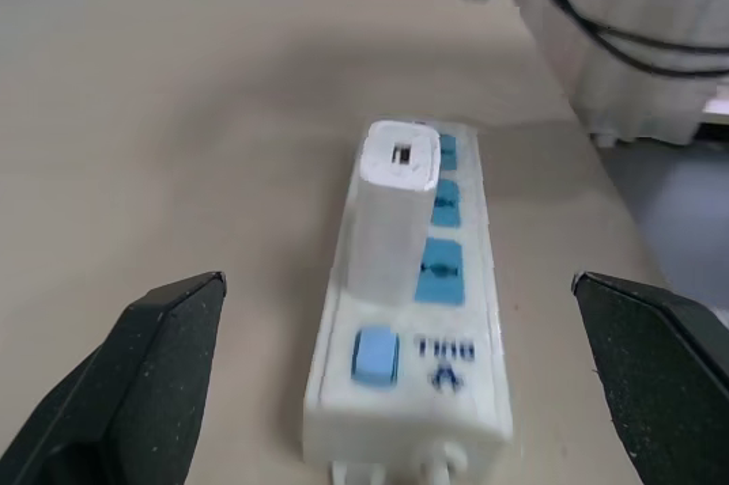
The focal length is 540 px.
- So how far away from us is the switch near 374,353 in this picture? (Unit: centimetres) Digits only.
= 15.3
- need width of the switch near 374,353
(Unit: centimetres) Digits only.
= 1.2
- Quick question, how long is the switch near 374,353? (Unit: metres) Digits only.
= 0.018
